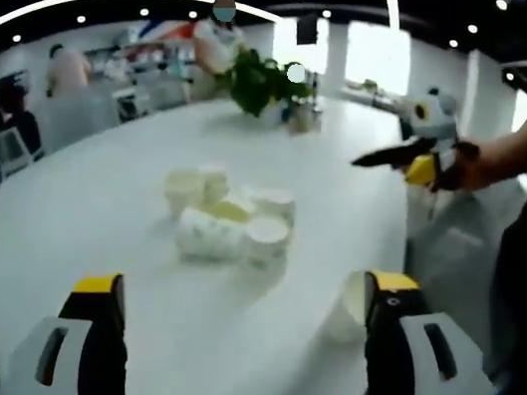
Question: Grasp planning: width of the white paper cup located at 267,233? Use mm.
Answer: Side to side, the width of the white paper cup located at 267,233 is about 49mm.

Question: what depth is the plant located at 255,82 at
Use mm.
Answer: The plant located at 255,82 has a depth from the camera of 666mm.

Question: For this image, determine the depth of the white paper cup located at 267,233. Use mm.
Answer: The estimated depth of the white paper cup located at 267,233 from the camera is 232mm.

